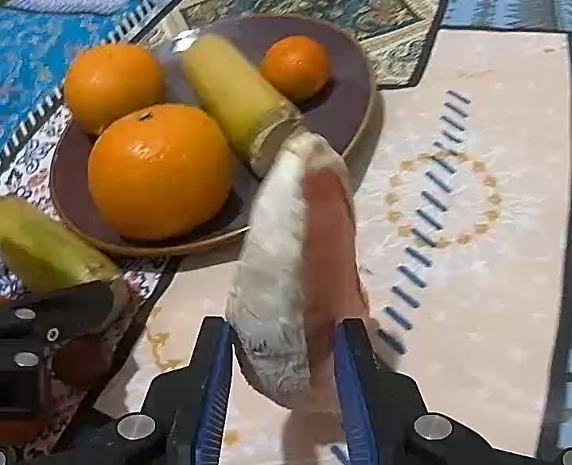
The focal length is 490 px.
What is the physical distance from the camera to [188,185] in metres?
0.197

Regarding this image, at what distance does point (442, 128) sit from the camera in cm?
23.8

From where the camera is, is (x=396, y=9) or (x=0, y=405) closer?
(x=0, y=405)

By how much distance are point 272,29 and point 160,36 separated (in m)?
0.120

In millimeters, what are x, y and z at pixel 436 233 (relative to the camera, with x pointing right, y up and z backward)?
(65, -1, -208)

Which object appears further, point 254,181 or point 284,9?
point 284,9

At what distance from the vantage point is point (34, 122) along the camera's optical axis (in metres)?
0.318

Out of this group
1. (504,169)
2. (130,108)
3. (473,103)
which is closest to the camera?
(504,169)

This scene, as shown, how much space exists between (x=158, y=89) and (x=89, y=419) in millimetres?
187

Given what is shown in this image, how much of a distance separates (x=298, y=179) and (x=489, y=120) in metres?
0.168

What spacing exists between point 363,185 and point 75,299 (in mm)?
138

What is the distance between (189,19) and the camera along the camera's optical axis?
38.3 cm

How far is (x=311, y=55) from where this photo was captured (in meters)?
0.251

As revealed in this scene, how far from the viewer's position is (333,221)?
0.119 meters

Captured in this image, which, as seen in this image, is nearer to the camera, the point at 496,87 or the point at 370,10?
the point at 496,87

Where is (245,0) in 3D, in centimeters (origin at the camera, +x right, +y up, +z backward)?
(-3.4, 19.8, -38.8)

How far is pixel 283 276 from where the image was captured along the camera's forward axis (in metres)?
0.110

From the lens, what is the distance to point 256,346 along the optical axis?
11.6 cm

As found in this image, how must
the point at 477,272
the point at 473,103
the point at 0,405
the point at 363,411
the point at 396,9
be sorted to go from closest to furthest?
the point at 363,411
the point at 0,405
the point at 477,272
the point at 473,103
the point at 396,9

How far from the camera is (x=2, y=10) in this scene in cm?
45.7

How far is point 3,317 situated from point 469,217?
7.38 inches

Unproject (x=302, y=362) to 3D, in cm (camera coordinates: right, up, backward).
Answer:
(0.4, -3.1, -11.6)
